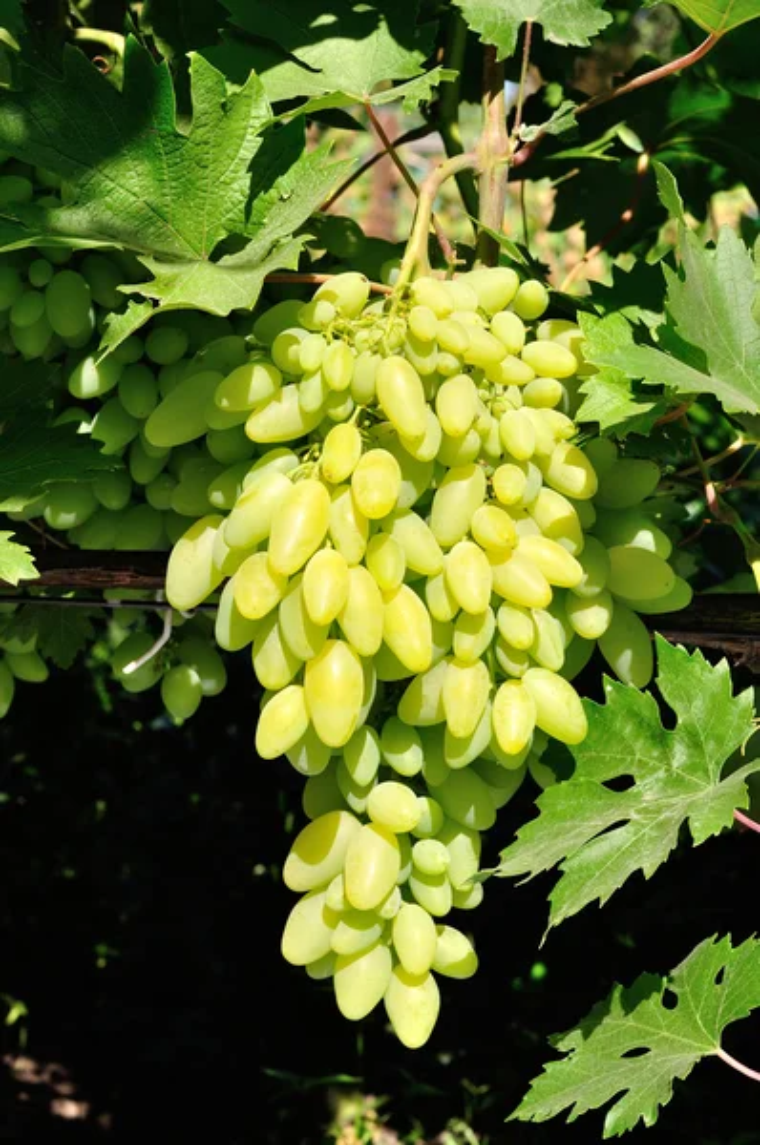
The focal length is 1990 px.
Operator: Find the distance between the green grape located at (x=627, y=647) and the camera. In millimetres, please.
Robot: 683 millimetres
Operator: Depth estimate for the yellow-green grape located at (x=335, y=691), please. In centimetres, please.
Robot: 62.1 centimetres
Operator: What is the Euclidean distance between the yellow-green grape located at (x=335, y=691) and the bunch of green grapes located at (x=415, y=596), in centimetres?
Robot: 4.2 centimetres
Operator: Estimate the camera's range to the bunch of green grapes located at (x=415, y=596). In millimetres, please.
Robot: 638 millimetres
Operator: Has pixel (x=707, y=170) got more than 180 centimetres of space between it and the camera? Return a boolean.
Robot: false
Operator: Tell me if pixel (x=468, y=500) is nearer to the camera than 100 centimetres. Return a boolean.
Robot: true
